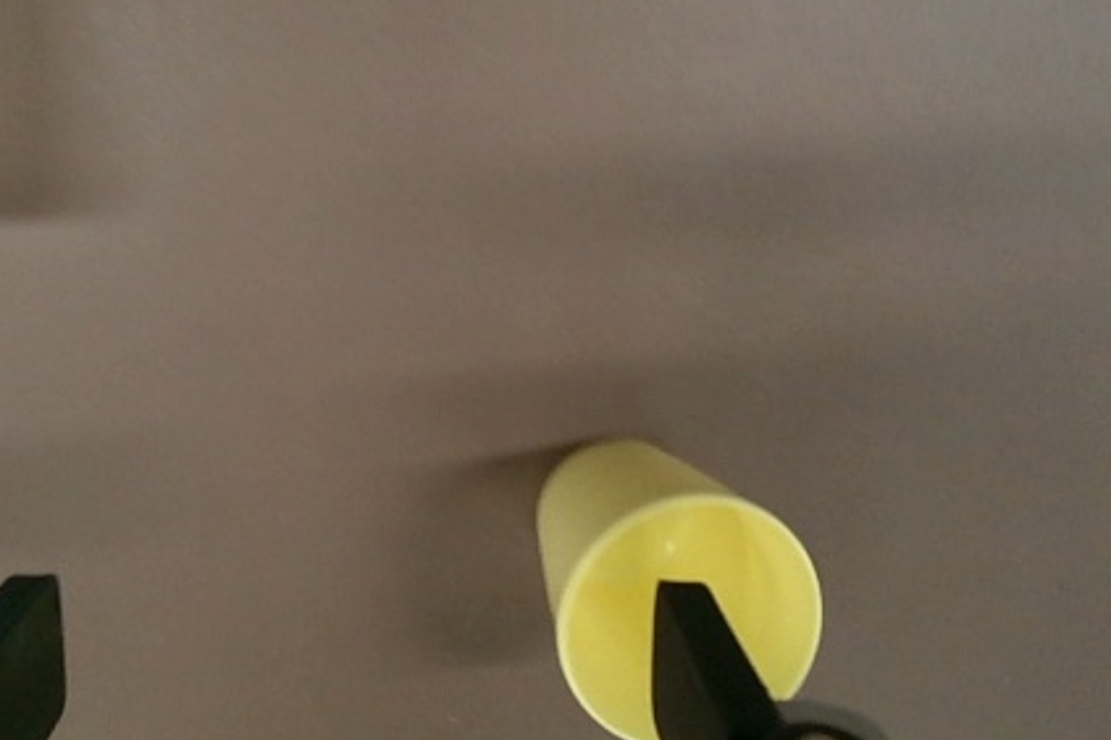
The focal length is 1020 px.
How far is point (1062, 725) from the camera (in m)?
0.389
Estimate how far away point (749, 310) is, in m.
0.355
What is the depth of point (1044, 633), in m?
0.382
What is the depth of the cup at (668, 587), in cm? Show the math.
Physical size ≈ 7.4 cm
Edges: (553, 608), (808, 562)
Size in the image = sqrt((808 - 553)^2 + (608 - 562)^2) = 259 px
Depth = focal length * physical size / size in the image = 1020 * 7.4 / 259 = 29.1 cm
